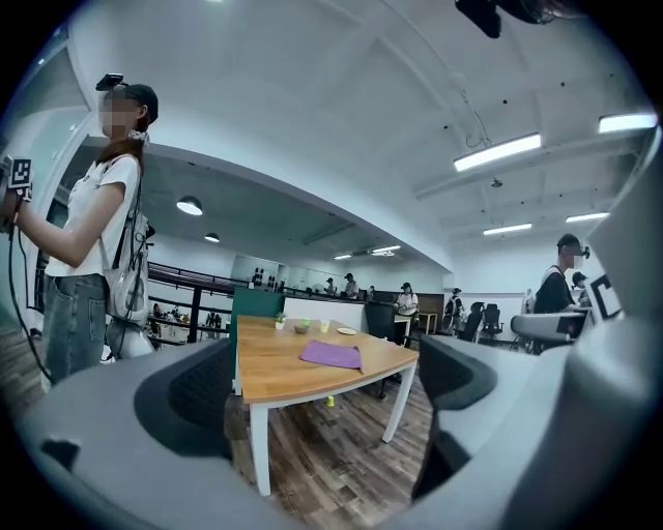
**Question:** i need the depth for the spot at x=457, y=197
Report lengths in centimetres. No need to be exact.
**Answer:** The spot at x=457, y=197 sits about 292 cm away.

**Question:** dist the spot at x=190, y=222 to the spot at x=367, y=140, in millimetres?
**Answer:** Close to 5998 mm.

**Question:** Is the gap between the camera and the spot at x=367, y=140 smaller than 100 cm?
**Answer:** no

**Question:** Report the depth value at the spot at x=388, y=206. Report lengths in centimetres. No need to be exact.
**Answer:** Looks like 262 cm.

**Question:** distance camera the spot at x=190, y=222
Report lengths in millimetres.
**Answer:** The spot at x=190, y=222 sits about 4305 mm away.

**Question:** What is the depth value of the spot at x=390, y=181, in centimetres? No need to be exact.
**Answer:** I'd estimate 272 cm.

